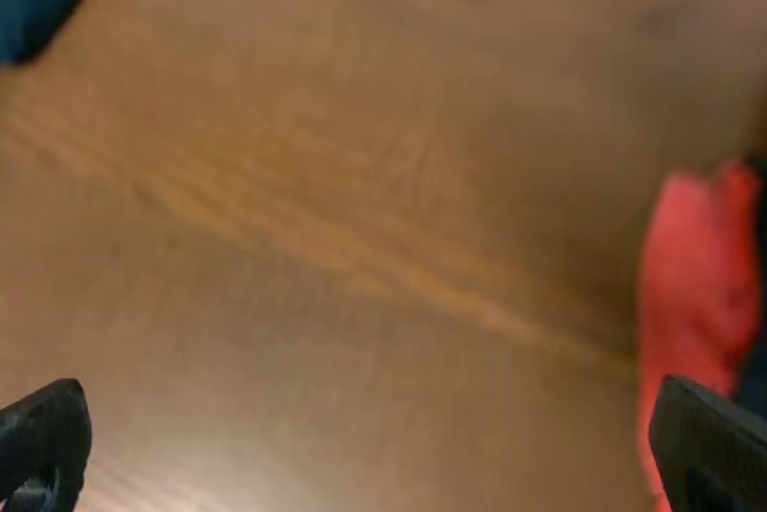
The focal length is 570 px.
1. how much to nudge the hand left or right for the red-pink garment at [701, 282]
8in right
2. From the camera, how far is the red-pink garment?
13in
